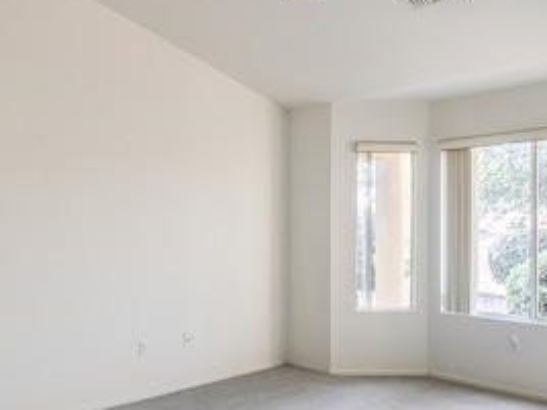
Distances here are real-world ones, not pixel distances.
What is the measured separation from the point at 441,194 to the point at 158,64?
2733 millimetres

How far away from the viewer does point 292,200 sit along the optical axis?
5.87 m

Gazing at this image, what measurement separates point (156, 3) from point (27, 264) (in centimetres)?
205

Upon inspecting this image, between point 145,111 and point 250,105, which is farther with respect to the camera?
point 250,105

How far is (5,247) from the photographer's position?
383cm

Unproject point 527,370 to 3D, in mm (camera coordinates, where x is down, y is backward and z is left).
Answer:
(1352, -4892, -2057)

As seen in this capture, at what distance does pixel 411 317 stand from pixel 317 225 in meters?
1.21

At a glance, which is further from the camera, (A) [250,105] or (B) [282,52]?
(A) [250,105]

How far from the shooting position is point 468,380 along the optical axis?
17.1 ft

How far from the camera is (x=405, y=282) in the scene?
18.2ft

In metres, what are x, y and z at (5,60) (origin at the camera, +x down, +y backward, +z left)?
(-0.95, -3.87, 1.77)

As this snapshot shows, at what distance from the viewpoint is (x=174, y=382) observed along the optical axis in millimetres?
4837

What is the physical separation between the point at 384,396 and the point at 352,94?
2603 mm

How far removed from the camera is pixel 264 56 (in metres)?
4.83

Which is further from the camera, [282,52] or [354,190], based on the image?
[354,190]

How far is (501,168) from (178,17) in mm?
2975

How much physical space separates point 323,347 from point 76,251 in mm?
2521

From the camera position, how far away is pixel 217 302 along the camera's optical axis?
5244 mm

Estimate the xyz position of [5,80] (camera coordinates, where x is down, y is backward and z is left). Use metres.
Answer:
(-0.82, -3.86, 1.77)

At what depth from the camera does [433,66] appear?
15.1 feet

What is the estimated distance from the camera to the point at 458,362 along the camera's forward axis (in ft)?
17.4
